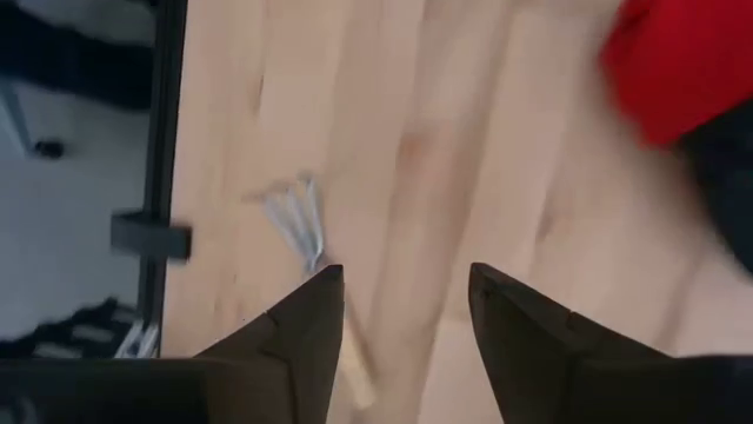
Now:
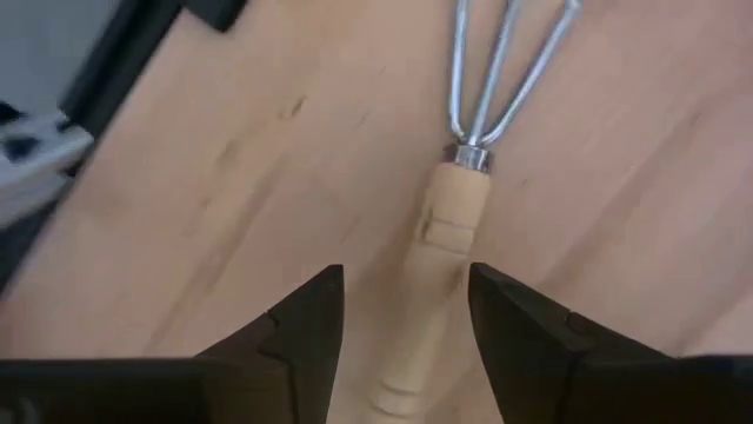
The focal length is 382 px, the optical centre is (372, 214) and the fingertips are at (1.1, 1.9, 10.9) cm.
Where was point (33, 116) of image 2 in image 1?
[131, 328]
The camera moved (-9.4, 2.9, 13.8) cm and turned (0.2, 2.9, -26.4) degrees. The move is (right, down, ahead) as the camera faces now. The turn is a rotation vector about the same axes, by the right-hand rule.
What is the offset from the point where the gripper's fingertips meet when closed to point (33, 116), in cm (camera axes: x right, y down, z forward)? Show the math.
Same point in image 1: (131, 328)
Lens distortion: small
Corrected for the turn = (131, 328) rotated by (-0.2, -2.9, 26.4) degrees = (76, 206)
Parallax in y = 206 - 116 = 90 px
Pixels from centre = 206 - 214 = -8 px
Depth = (focal length × move down - pixels from centre × move ahead) / parallax = (382 × 2.9 - (-8) × 13.8) / 90 = (1107.8 - (-110.4)) / 90 = 1218.2 / 90 = 13.5 cm
Right of the camera ≈ -12.1 cm
Down from the camera ≈ -3.6 cm
From the fingertips = (right, down, depth) - fingertips = (-12.1, -3.6, 13.5) - (1.1, 1.9, 10.9) = (-13.2, -5.5, 2.6) cm
Between the fingers? no
